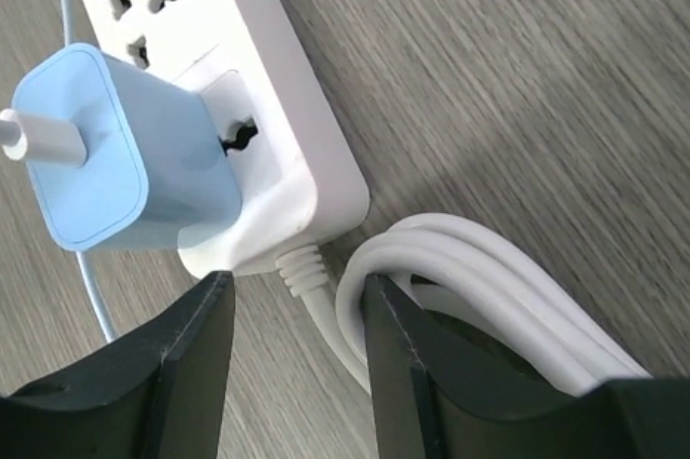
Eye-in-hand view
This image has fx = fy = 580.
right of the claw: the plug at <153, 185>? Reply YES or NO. NO.
